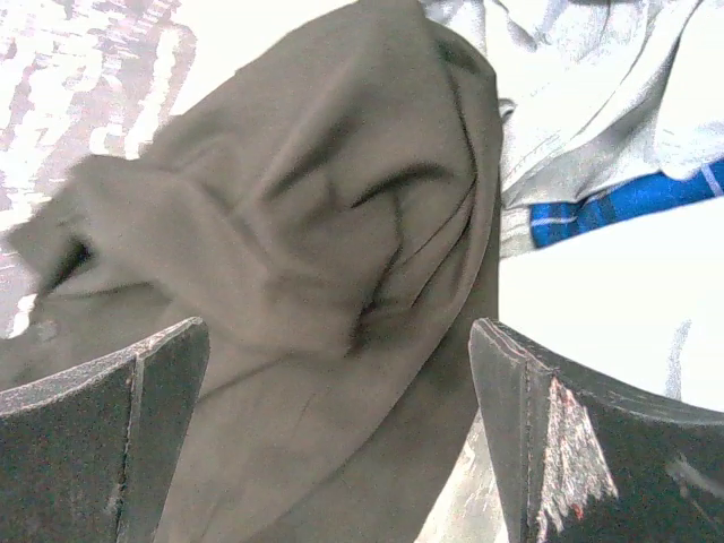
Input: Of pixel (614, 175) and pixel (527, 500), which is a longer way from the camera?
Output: pixel (614, 175)
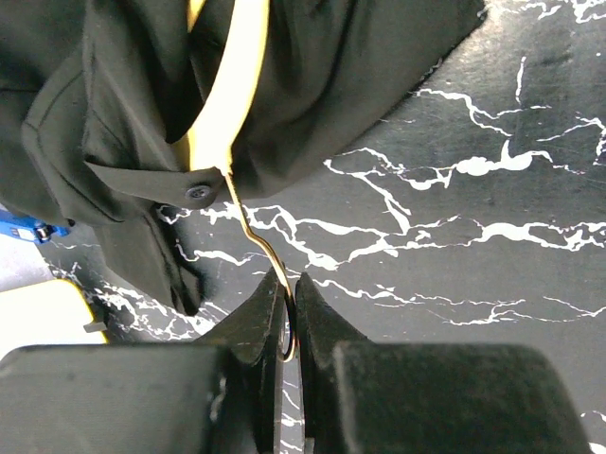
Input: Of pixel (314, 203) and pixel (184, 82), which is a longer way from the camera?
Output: pixel (314, 203)
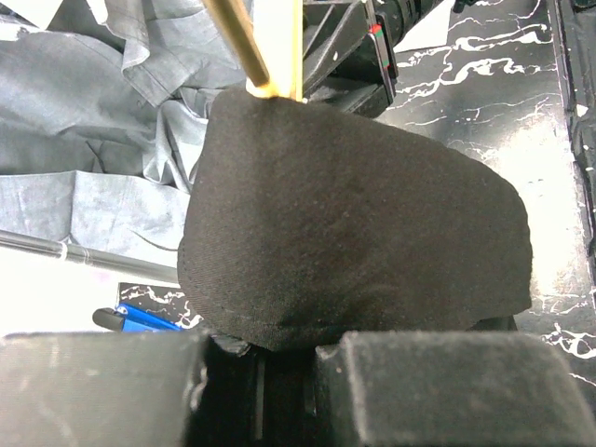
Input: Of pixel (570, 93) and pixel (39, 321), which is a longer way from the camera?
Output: pixel (39, 321)
